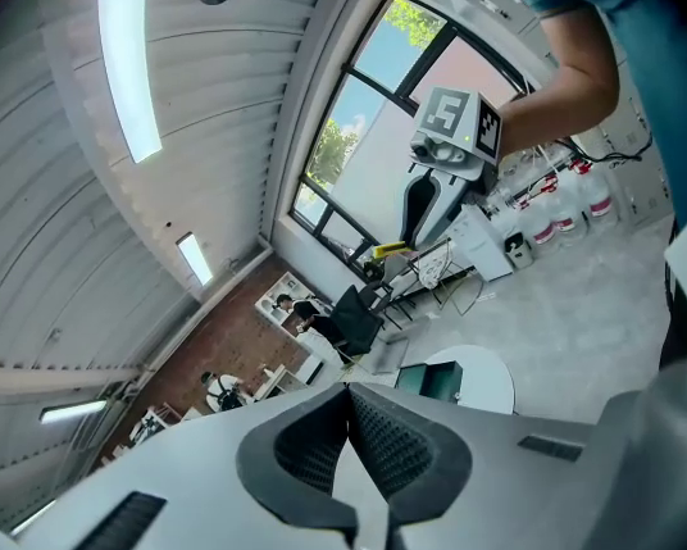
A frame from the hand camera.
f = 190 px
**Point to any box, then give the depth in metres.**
column 432, row 381, 0.75 m

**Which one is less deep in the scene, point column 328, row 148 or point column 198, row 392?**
Point column 328, row 148 is the nearer one.

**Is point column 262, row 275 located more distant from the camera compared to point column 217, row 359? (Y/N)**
Y.

